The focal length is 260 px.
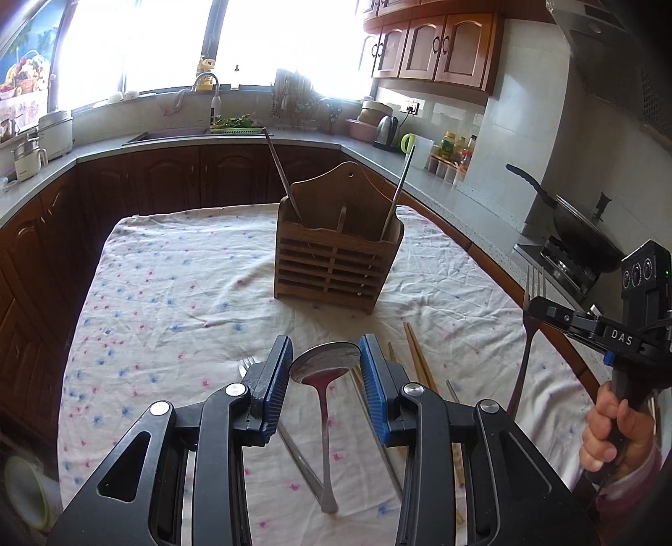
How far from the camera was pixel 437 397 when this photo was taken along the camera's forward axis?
72mm

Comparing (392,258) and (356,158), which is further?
(356,158)

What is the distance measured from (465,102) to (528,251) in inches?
39.80

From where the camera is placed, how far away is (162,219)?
0.459m

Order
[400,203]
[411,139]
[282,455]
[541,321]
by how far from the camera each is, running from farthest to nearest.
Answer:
[411,139] → [400,203] → [282,455] → [541,321]

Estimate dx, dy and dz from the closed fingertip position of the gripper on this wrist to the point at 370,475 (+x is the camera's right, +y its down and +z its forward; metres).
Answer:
(0.044, 0.152, 0.055)

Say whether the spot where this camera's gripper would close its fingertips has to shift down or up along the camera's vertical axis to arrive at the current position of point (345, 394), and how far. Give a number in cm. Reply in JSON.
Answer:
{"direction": "down", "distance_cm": 9.3}

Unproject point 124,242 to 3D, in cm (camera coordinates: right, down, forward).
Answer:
(-37.4, -6.3, 38.2)

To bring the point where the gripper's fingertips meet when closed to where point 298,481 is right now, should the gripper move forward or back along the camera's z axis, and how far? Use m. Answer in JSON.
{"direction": "forward", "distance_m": 0.043}

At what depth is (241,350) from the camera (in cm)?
27.8

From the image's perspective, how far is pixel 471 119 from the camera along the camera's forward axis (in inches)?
39.72

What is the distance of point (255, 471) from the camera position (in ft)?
0.572

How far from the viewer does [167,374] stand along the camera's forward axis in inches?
8.98

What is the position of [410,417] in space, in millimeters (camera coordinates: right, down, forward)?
(27, 44, 69)

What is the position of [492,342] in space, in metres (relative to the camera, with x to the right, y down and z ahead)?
(0.278, 0.110, 0.349)

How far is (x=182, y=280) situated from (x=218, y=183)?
0.991 m

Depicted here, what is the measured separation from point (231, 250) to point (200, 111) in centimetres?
144.6

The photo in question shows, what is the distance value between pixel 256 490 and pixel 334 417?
109mm

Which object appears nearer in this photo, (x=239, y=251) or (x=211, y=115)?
(x=239, y=251)

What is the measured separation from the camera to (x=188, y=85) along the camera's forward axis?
1.252 metres

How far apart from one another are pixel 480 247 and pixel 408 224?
201mm

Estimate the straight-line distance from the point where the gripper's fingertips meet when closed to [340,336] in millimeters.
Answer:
196

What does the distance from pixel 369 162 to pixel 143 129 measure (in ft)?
4.782

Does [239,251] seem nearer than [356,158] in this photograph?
Yes

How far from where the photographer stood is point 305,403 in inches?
9.45

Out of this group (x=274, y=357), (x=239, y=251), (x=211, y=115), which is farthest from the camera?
(x=211, y=115)

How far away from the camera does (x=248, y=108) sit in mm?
1366
